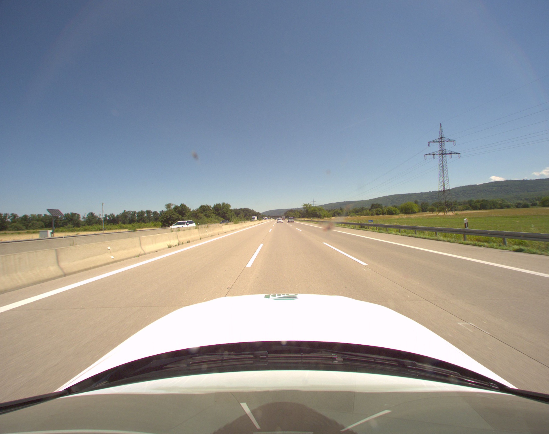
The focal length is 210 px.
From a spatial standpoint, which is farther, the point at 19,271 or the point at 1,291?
the point at 19,271

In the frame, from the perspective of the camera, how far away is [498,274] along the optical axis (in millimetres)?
5109

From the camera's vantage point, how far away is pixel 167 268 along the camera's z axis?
6.52m

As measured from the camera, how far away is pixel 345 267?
6.19 meters

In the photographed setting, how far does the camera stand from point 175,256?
29.0 feet

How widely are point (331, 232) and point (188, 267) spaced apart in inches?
611

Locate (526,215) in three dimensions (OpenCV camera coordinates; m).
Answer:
(56.90, -0.11, 47.15)

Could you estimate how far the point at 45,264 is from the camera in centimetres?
557

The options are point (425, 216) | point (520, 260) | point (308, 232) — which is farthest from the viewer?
point (425, 216)

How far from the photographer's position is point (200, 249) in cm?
1081

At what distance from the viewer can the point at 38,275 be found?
17.3 ft

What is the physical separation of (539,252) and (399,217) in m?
77.8

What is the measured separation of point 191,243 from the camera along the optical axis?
13.6 m

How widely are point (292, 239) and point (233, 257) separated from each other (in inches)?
281

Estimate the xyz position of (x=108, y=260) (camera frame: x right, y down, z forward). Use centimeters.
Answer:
(-616, 161, 747)

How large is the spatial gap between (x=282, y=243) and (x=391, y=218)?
232 ft

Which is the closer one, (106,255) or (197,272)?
(197,272)

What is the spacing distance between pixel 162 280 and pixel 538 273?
31.4ft

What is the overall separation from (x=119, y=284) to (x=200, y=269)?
6.44ft

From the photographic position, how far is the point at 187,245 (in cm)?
1227

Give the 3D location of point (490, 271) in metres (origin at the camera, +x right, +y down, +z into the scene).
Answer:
(5.63, 1.46, 5.46)

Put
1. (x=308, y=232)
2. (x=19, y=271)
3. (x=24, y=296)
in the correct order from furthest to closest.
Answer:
(x=308, y=232) > (x=19, y=271) > (x=24, y=296)

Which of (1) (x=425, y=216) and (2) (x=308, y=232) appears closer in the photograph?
(2) (x=308, y=232)
